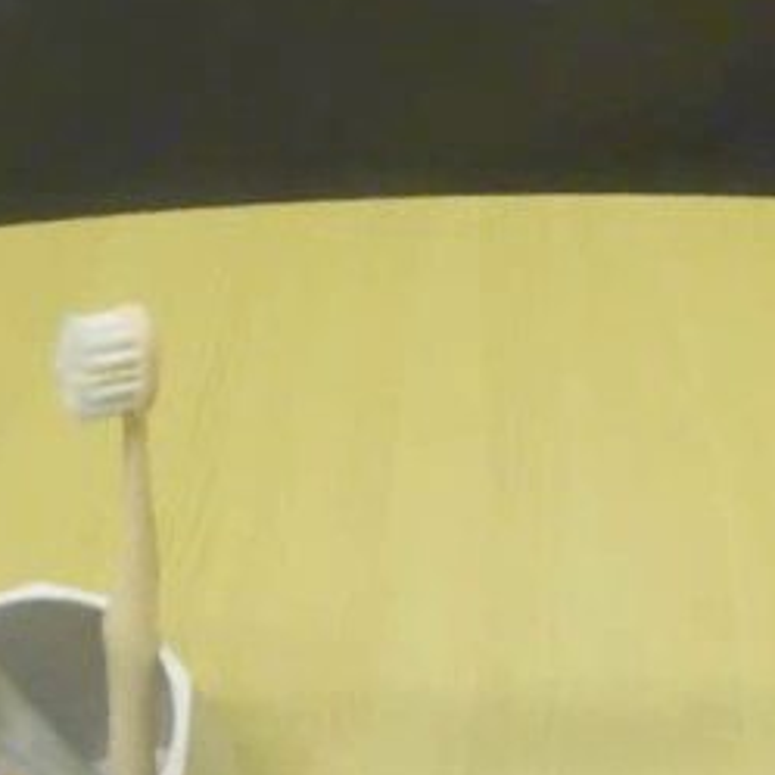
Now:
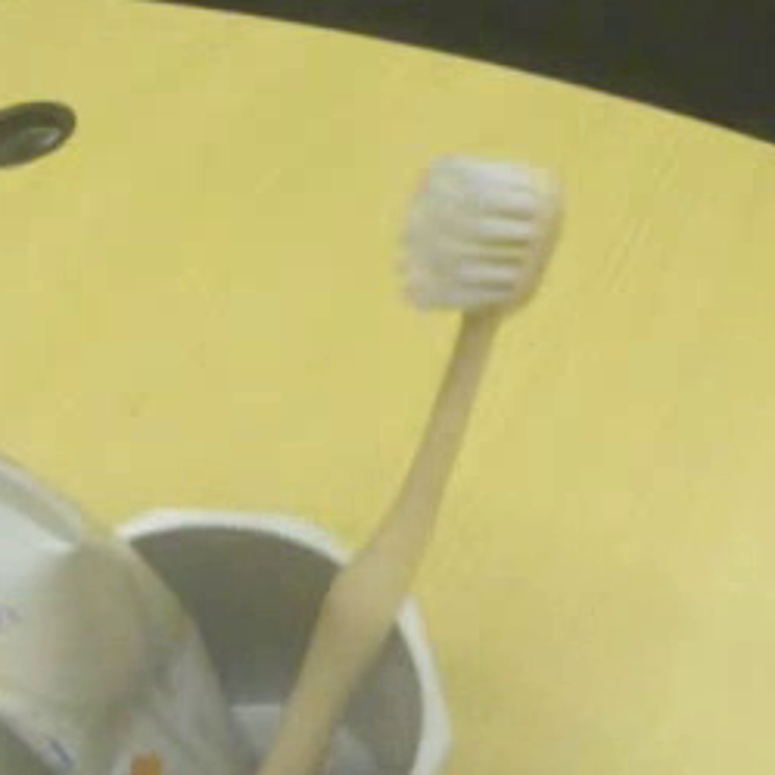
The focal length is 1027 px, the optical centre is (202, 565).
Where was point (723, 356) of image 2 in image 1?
[18, 412]
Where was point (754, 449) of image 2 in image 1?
[39, 472]
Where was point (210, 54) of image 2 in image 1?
out of view
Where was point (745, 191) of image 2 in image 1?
[57, 271]
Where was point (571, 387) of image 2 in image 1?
out of view
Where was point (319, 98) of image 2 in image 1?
out of view
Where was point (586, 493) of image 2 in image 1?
out of view
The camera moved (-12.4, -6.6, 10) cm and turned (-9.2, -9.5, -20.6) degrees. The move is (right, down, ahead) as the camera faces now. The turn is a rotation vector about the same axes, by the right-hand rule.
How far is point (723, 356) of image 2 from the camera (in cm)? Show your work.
Same point in image 1: (18, 412)
Lens distortion: too large to triangulate
Depth by eye ≈ 27.3 cm
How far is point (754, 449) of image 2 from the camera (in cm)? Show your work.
Same point in image 1: (39, 472)
Lens distortion: too large to triangulate
Depth by eye ≈ 25.3 cm
